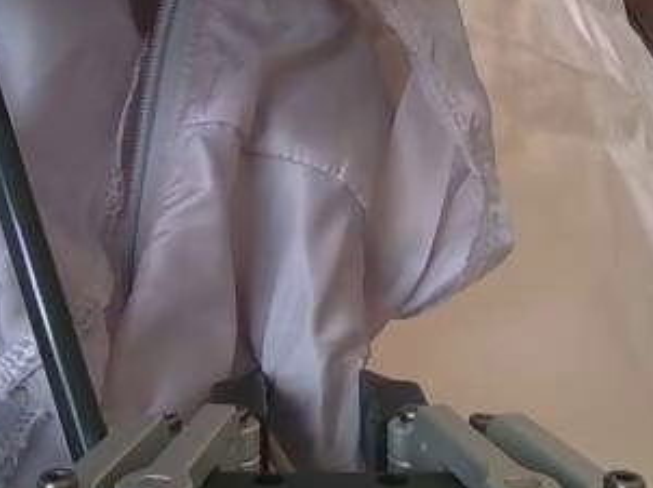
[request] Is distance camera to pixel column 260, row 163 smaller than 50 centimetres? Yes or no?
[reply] yes
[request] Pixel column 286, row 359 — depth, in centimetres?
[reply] 19.8 centimetres
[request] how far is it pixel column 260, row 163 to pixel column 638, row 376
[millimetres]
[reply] 406 millimetres
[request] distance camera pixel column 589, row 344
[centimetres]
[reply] 49.6 centimetres
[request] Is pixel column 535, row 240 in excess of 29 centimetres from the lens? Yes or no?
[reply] yes
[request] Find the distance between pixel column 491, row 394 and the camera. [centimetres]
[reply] 39.7 centimetres
